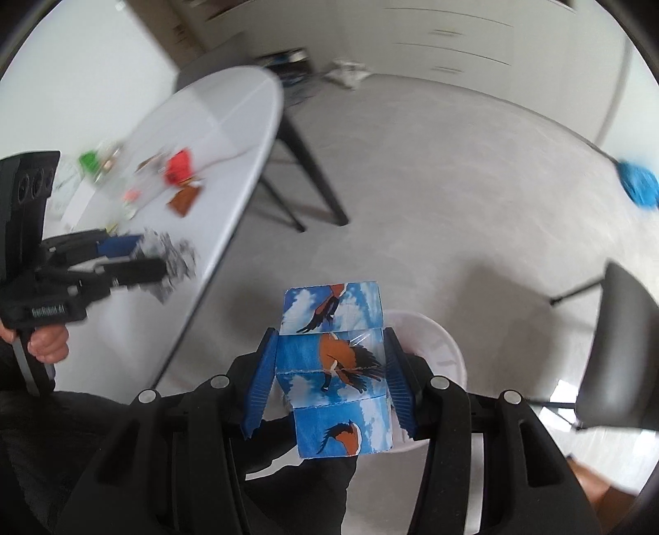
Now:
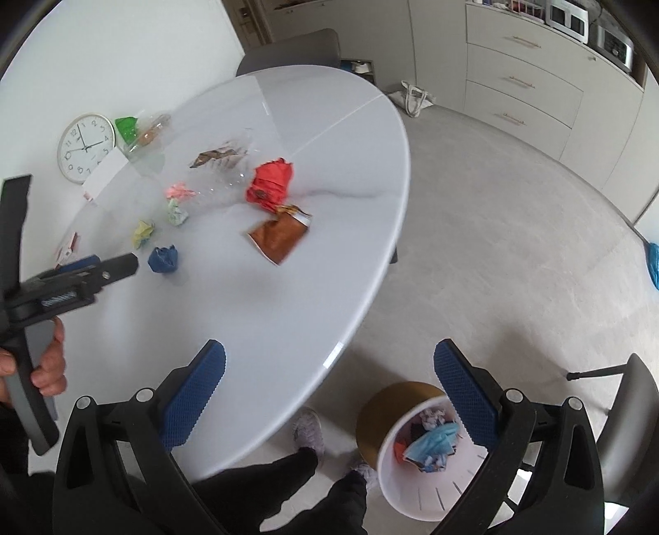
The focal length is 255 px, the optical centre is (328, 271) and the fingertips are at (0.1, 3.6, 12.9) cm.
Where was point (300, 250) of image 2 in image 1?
[197, 204]
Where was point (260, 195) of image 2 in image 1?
[172, 177]
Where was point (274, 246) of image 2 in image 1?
[181, 207]
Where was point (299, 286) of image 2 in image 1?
[194, 227]
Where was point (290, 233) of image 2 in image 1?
[189, 195]
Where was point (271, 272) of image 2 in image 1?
[180, 224]
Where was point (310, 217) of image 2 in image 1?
[202, 180]
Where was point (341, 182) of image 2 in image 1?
[227, 151]
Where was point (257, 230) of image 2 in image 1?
[171, 201]
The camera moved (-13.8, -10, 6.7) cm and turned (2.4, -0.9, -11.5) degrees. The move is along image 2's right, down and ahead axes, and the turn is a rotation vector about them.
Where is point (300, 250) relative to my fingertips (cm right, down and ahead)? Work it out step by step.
Match in image 1: (197, 204)
Lens distortion: too large to triangulate
Depth ≈ 27.6 cm
Right of the camera = (x - centre x) * depth / focal length = (300 - 328) * 27.6 / 255 = -3.0 cm
Down from the camera = (y - centre y) * depth / focal length = (250 - 271) * 27.6 / 255 = -2.3 cm
From the fingertips = (right, down, depth) - fingertips = (-3.0, -2.3, 27.6) - (0.1, 3.6, 12.9) = (-3.1, -5.9, 14.7) cm
Would the fingertips close on that exact spot? no
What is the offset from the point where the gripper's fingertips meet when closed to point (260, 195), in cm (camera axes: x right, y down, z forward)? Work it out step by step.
Match in image 1: (172, 177)
Lens distortion: too large to triangulate
Depth ≈ 28.6 cm
Right of the camera ≈ -8.1 cm
Down from the camera ≈ -9.1 cm
From the fingertips = (right, down, depth) - fingertips = (-8.1, -9.1, 28.6) - (0.1, 3.6, 12.9) = (-8.2, -12.7, 15.7) cm
Would the fingertips close on that exact spot? no
